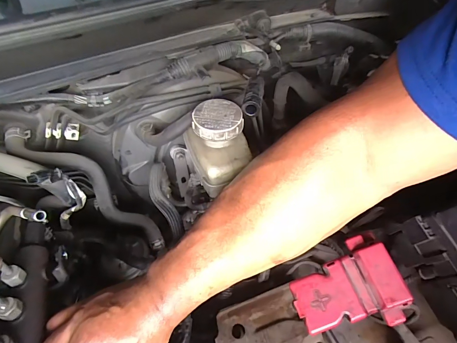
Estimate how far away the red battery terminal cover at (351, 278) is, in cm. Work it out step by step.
Edge pixels: (300, 318), (395, 265)
True size ≈ 10.5 cm
Size in pixels = sqrt((395 - 300)^2 + (318 - 265)^2) = 109 px
Focal length ≈ 300 px
Distance from the camera = focal length * true size / size in pixels = 300 * 10.5 / 109 = 28.9 cm
